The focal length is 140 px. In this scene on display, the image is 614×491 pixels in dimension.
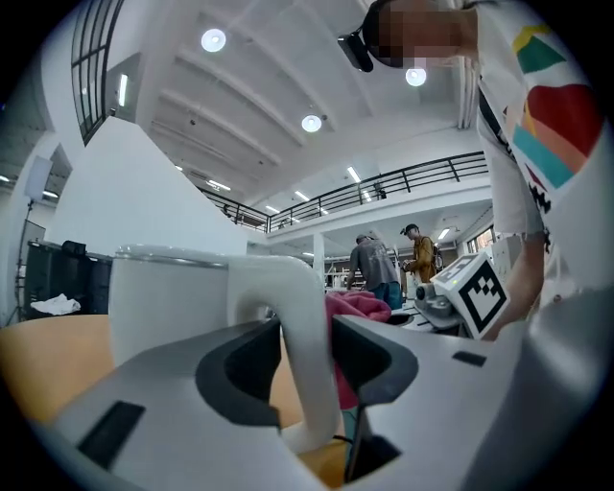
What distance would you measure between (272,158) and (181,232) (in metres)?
5.141

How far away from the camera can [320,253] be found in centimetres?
445.1

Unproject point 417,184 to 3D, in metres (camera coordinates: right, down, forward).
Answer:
(2.961, -1.634, 3.119)

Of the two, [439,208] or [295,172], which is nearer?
[439,208]

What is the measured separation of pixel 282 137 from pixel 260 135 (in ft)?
2.884

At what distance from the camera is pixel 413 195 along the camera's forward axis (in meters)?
2.918

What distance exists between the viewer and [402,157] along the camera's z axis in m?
3.570

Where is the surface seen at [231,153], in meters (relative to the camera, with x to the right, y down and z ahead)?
(-3.255, -4.040, 5.309)

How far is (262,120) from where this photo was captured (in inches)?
163.13

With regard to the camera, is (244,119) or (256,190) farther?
(256,190)

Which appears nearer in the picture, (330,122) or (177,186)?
(177,186)

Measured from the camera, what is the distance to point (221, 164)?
225.64 inches

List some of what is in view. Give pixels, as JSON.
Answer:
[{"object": "white handle", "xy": [301, 326]}]

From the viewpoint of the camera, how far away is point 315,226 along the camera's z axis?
4.633 meters

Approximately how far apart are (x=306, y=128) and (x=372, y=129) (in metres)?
2.466

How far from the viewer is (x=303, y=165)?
5.691m

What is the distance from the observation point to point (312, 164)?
548.9cm

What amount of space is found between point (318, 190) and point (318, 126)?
384.4 centimetres
